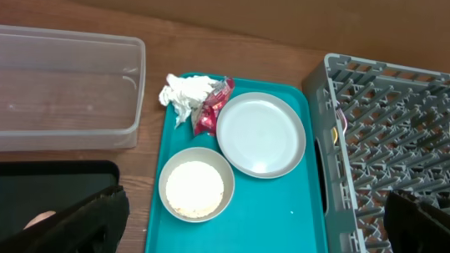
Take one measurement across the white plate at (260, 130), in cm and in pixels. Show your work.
Physical size ≈ 18.6 cm
Edges: (228, 102), (293, 168)
Apparent size = √((293 - 228)² + (168 - 102)²) = 93 px
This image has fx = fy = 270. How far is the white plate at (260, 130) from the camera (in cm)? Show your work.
Depth = focal length · physical size / apparent size = 270 · 18.6 / 93 = 54.0 cm
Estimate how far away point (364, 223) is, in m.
0.519
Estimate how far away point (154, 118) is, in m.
0.521
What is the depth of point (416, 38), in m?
0.700
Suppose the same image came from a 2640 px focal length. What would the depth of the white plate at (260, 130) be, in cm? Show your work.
Depth = focal length · physical size / apparent size = 2640 · 18.6 / 93 = 528.0 cm
